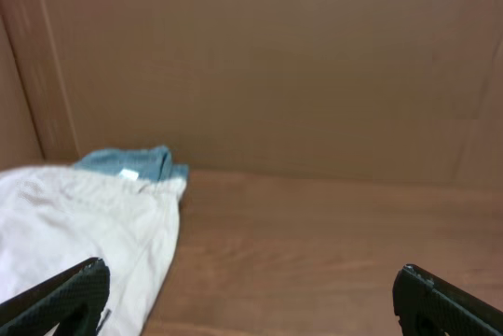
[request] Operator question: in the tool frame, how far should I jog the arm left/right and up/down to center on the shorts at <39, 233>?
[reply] 260 millimeters left / 158 millimeters down
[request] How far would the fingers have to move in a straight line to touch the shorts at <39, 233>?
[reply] ~375 millimeters
